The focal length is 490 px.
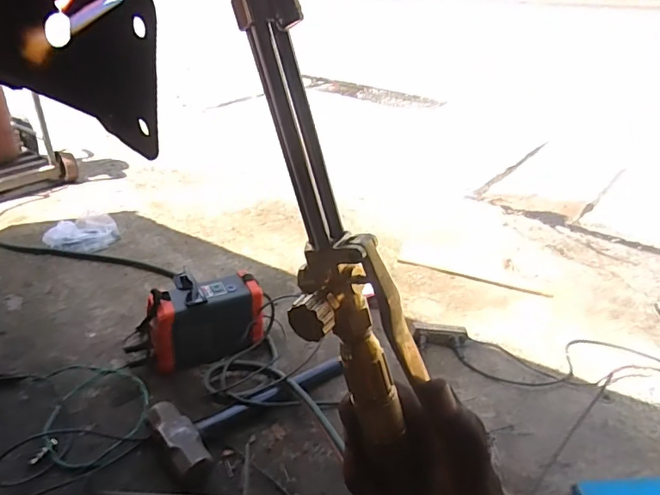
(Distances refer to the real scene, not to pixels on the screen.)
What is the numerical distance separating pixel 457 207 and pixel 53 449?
178.7cm

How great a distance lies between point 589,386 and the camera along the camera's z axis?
112.0cm

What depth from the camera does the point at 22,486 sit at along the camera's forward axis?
2.560 feet

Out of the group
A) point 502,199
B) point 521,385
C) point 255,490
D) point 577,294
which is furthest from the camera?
point 502,199

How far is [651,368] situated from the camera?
1.206m

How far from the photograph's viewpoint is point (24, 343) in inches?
41.94

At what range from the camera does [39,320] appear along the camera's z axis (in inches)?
44.74

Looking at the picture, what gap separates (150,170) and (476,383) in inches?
62.50

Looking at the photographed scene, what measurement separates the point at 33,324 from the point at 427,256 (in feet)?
4.018

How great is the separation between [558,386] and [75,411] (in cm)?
101.3

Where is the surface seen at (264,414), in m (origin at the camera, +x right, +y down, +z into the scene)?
(-0.128, 0.324, 0.940)

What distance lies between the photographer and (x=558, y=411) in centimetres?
107.0

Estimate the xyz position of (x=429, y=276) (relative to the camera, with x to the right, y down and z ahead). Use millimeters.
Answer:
(301, 89, 1538)

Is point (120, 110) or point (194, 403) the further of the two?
point (194, 403)

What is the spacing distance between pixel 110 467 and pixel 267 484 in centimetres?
28.2

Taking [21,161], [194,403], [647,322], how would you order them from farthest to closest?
[21,161] > [647,322] > [194,403]

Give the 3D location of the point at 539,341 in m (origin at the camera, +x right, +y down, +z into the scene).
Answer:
(0.511, 0.231, 1.267)

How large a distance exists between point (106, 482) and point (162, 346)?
0.929 feet

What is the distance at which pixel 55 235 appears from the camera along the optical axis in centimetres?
136.4

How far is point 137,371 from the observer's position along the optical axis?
3.263 ft

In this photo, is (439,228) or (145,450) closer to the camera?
(145,450)

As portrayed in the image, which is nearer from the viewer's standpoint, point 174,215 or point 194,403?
point 194,403

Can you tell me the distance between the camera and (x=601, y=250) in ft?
6.367
